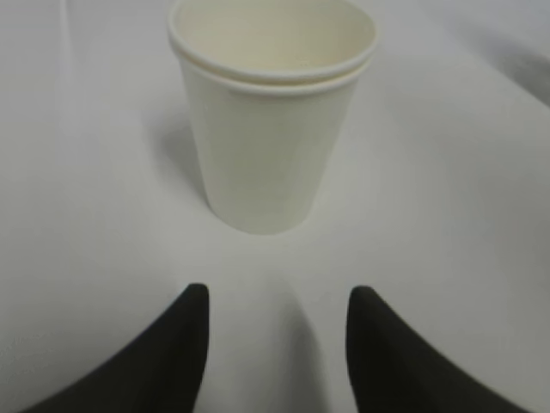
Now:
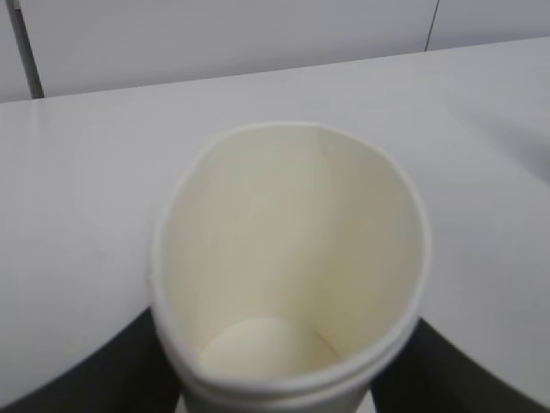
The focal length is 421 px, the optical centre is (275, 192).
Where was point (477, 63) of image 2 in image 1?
out of view
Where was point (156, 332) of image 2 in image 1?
on the gripper
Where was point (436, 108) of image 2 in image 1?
[417, 13]
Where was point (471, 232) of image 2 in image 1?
[423, 104]
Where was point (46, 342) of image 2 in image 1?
[96, 154]
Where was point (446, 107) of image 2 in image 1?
[427, 12]
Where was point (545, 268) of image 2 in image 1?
[475, 129]
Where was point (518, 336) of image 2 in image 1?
[440, 168]
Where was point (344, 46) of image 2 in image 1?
out of view
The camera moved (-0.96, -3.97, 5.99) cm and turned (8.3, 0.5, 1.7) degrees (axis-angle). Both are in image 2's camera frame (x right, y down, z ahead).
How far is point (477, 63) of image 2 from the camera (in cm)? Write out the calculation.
In image 1: out of view, so can't triangulate
Depth by eye: about 43.4 cm
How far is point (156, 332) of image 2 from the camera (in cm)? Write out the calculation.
In image 1: it moves with the camera, so can't triangulate
Depth by eye: about 9.0 cm
